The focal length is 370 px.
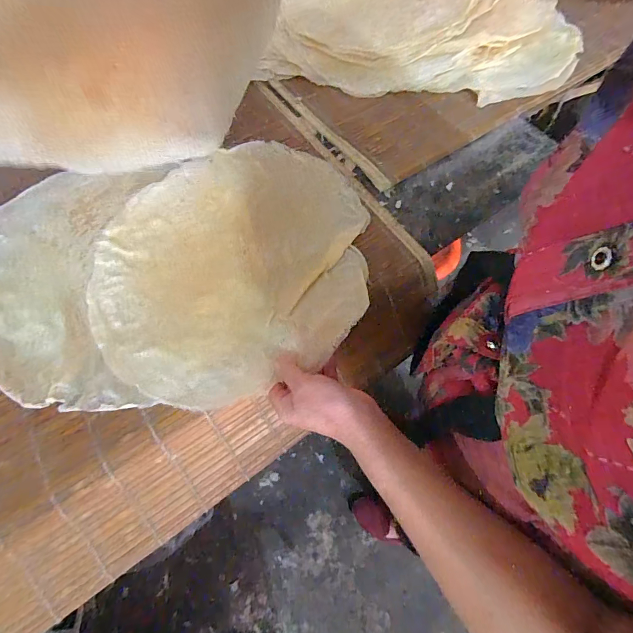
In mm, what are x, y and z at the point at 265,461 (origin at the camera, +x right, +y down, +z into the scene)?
(-57, 161, 425)

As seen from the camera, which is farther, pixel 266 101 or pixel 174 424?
pixel 266 101

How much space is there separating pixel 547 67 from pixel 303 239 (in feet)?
1.77

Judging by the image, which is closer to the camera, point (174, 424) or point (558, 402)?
point (558, 402)

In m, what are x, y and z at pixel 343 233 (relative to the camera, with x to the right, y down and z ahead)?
(0.035, -0.108, 0.479)

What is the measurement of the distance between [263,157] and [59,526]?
0.46 metres

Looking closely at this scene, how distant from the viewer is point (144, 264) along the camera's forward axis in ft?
1.51

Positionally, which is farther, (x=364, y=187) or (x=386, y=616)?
(x=386, y=616)

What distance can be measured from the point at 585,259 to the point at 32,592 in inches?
19.96

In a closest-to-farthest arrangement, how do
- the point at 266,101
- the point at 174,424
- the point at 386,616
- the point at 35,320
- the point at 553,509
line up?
the point at 553,509 → the point at 174,424 → the point at 35,320 → the point at 266,101 → the point at 386,616

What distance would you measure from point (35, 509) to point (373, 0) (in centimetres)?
86.3

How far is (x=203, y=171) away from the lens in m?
0.50

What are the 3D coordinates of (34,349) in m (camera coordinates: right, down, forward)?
(-0.306, 0.034, 0.407)

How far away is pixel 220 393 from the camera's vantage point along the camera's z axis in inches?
14.67

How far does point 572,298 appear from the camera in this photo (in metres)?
0.19

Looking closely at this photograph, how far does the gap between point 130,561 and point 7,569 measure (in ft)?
0.33

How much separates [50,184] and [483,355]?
581mm

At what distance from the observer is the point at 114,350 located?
16.03 inches

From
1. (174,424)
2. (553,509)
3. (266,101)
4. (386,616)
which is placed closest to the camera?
(553,509)

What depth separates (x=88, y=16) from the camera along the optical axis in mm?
297

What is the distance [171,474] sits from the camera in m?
0.39

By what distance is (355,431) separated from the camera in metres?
0.31

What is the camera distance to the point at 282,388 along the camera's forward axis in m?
0.36
